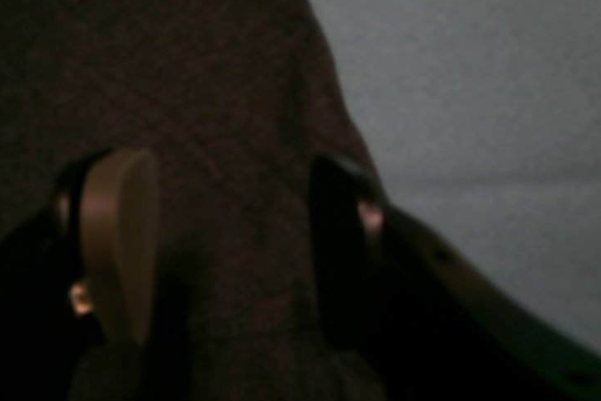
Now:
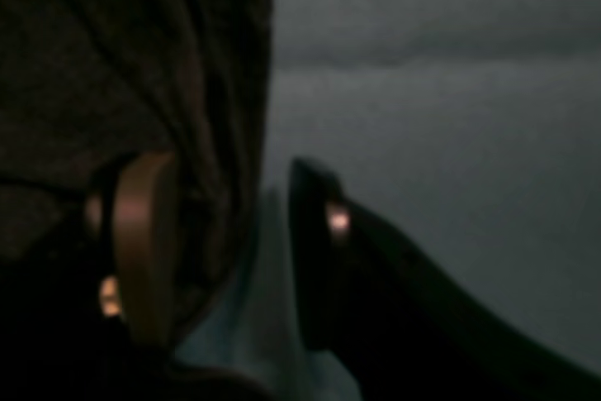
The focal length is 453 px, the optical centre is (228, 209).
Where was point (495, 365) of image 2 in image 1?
on the gripper
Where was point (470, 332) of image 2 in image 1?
on the gripper
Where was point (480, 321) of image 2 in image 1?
on the gripper
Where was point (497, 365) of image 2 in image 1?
on the gripper
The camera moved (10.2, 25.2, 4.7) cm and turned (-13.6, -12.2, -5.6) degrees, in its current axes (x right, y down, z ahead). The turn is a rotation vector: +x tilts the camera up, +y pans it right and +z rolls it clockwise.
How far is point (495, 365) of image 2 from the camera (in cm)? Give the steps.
Same point in image 1: it moves with the camera, so can't triangulate
Estimated depth ≈ 5.6 cm
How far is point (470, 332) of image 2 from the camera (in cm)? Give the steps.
Same point in image 1: it moves with the camera, so can't triangulate
Estimated depth ≈ 6.1 cm
